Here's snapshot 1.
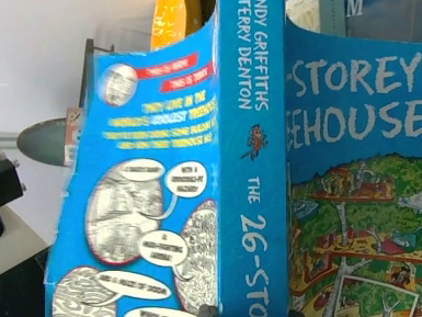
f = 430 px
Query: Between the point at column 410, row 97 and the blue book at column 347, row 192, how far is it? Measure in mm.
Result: 38
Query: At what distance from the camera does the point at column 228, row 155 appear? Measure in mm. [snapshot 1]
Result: 96
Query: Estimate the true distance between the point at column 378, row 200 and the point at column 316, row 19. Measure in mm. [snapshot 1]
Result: 106
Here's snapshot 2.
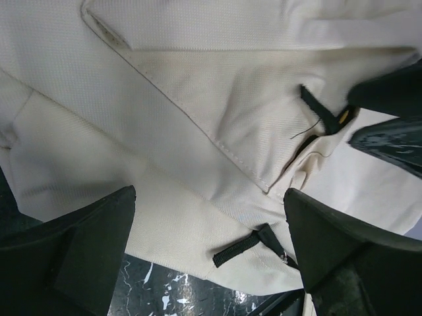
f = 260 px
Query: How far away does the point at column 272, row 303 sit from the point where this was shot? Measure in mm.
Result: 353
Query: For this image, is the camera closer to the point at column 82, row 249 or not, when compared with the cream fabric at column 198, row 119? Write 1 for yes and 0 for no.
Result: 1
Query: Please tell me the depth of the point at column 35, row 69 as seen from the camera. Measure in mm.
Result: 110
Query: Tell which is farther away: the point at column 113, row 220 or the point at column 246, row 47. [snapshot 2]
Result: point at column 246, row 47
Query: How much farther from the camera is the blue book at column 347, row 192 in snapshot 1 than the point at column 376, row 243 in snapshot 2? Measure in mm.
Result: 67
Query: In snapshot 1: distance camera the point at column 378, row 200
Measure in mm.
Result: 139
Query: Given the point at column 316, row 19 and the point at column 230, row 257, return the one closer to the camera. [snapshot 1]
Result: point at column 230, row 257
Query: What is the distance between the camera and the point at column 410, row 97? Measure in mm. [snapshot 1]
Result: 135
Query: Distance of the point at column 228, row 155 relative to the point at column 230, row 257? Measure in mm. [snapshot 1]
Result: 22
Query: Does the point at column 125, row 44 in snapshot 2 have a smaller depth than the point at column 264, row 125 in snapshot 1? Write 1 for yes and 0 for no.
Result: 0
